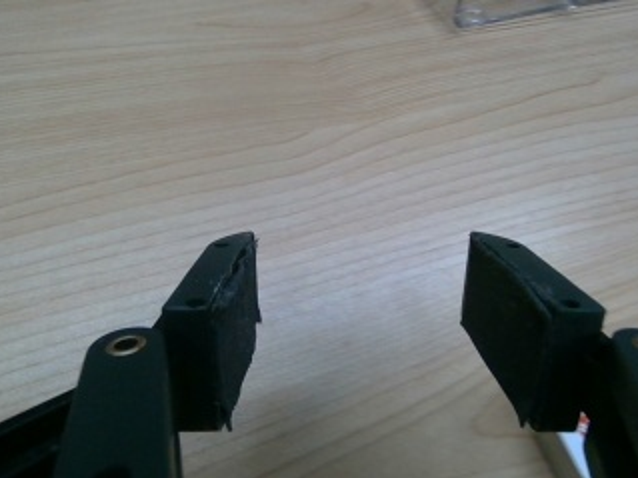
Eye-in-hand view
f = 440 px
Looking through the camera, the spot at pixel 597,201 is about 177 mm away.
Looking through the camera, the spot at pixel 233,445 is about 121 mm away.
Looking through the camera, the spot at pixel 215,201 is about 167 mm away.
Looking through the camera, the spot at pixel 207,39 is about 226 mm away.
